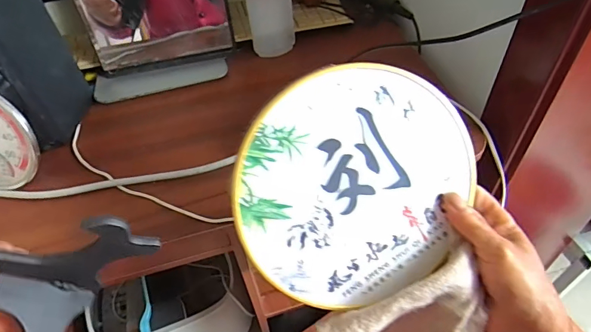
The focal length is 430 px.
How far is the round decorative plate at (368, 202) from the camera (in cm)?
33.2
